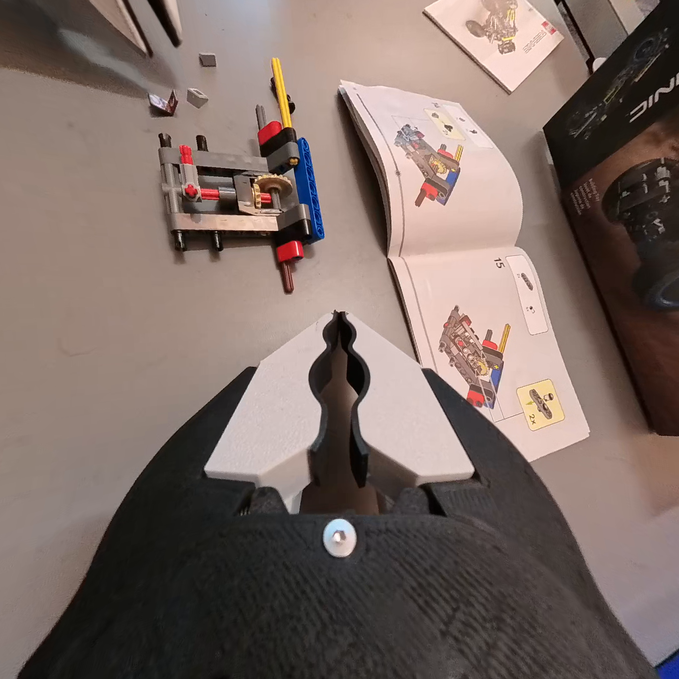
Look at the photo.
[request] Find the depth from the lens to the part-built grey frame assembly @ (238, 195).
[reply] 14.3 centimetres
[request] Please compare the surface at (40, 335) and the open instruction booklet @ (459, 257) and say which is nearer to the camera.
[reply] the surface at (40, 335)
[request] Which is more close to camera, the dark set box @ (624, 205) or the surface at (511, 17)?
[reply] the dark set box @ (624, 205)
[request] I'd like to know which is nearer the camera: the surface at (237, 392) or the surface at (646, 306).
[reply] the surface at (237, 392)
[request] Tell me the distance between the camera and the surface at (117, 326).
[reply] 12.7 centimetres
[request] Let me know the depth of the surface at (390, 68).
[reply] 21.9 centimetres
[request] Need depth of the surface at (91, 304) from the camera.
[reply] 12.6 centimetres
